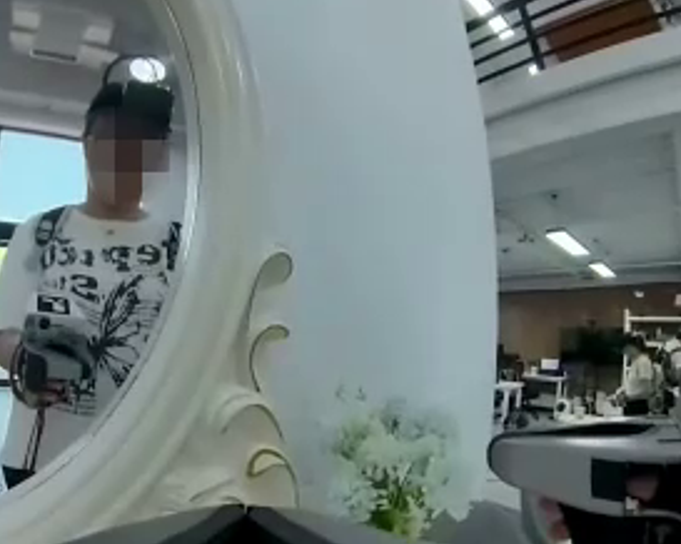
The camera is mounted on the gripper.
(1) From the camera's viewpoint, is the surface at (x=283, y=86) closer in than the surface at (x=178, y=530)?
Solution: No
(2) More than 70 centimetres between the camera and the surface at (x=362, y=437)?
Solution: No
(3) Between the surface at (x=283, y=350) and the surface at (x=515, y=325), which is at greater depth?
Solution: surface at (x=515, y=325)
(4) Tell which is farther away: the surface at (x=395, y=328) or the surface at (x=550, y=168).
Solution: surface at (x=550, y=168)
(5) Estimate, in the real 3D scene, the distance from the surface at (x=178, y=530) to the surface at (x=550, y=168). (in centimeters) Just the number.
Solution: 368.2
